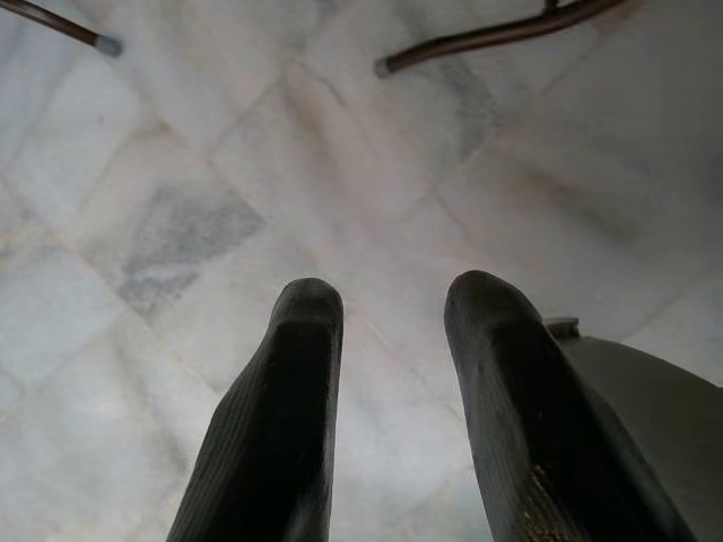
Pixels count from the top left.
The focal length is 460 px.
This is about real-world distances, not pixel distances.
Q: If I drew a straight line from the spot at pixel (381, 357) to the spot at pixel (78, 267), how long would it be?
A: The direct distance between the spot at pixel (381, 357) and the spot at pixel (78, 267) works out to 52 centimetres.
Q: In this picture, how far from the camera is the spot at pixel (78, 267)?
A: In camera coordinates, the spot at pixel (78, 267) has a depth of 75 centimetres.
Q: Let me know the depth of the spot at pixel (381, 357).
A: By my estimate, the spot at pixel (381, 357) is 67 centimetres from the camera.
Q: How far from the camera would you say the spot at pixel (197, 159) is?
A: In camera coordinates, the spot at pixel (197, 159) has a depth of 71 centimetres.
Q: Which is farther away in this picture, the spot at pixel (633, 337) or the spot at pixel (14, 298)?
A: Between the spot at pixel (633, 337) and the spot at pixel (14, 298), the object deeper in the scene is the spot at pixel (14, 298).
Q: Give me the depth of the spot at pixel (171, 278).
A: In camera coordinates, the spot at pixel (171, 278) has a depth of 72 centimetres.
